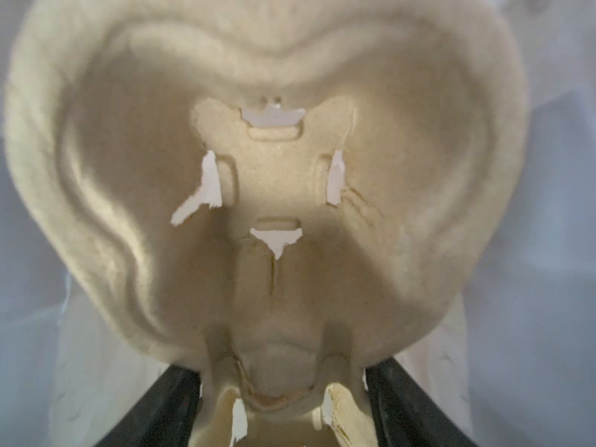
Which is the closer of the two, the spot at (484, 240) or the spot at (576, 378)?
Of the spot at (484, 240) and the spot at (576, 378), the one in front from the camera's view is the spot at (484, 240).
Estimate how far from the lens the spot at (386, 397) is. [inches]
In this image, the depth of the spot at (386, 397) is roughly 3.0 inches.
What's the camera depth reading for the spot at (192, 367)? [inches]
From where the picture was taken, the spot at (192, 367) is about 3.1 inches away.
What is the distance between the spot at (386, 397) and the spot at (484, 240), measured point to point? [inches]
The 3D distance between the spot at (386, 397) and the spot at (484, 240) comes to 2.0 inches.
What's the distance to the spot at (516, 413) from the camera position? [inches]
The range from the camera to the spot at (516, 413) is 12.6 inches.
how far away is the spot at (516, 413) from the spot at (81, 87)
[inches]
The distance from the spot at (81, 87) to the spot at (516, 413) is 18.4 inches.
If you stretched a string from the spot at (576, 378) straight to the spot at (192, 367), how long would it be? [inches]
The straight-line distance between the spot at (576, 378) and the spot at (192, 367) is 18.1 inches.
